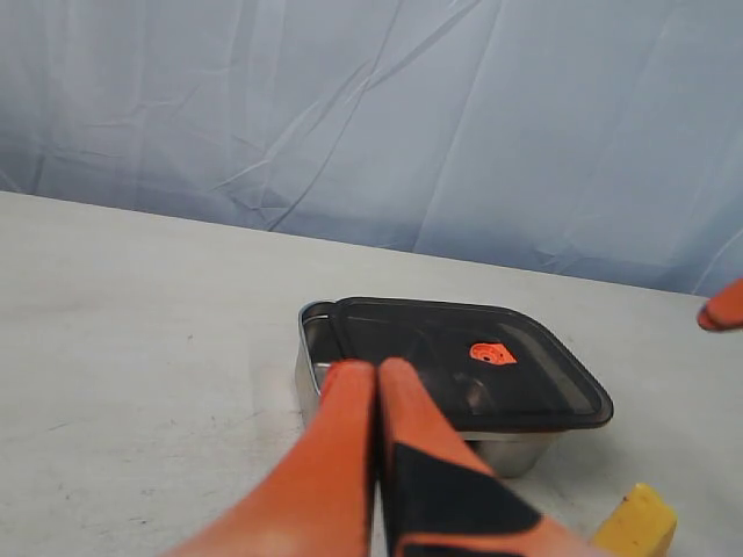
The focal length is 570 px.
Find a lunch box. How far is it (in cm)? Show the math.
Position in the image: (311, 355)
Edges: (300, 334), (607, 423)
Apparent span = sqrt((607 - 300)^2 + (423 - 334)^2) = 320 px
Physical span ≈ 23.9 cm
Distance from the camera = focal length * physical span / apparent span = 570 * 23.9 / 320 = 42.6 cm
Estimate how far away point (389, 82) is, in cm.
75.0
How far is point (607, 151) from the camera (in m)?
0.875
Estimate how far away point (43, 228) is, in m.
0.598
